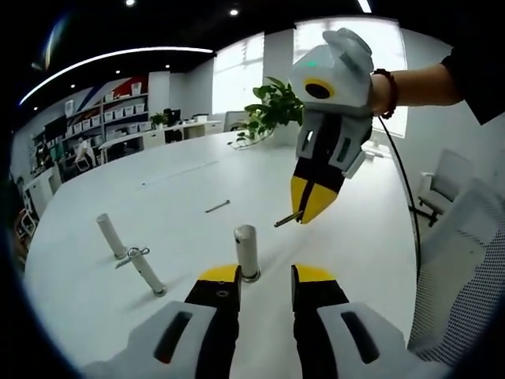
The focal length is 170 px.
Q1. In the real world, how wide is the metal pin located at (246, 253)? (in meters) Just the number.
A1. 0.019

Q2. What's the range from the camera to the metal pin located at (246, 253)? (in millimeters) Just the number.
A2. 144

